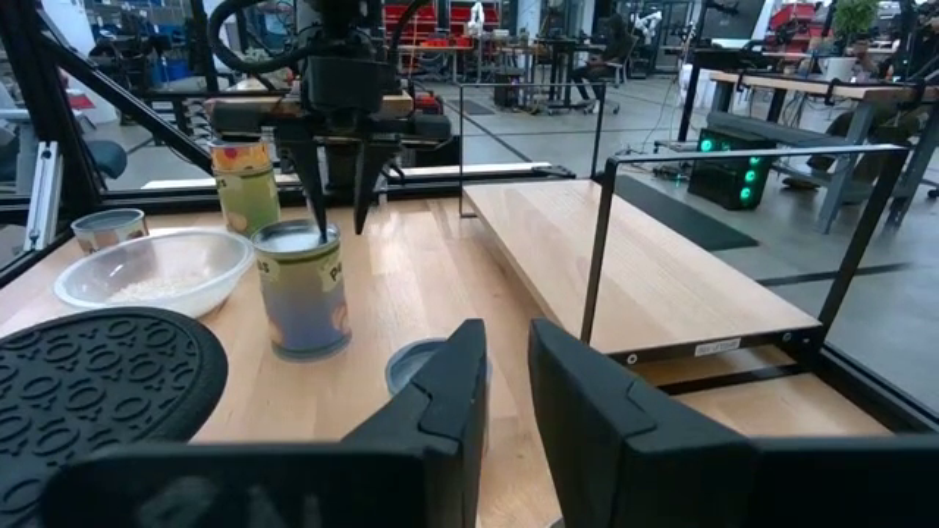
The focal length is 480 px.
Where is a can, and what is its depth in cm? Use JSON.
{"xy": [298, 261], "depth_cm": 35.6}
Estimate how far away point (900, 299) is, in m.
2.066
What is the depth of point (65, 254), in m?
0.563
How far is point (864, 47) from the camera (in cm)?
281.9
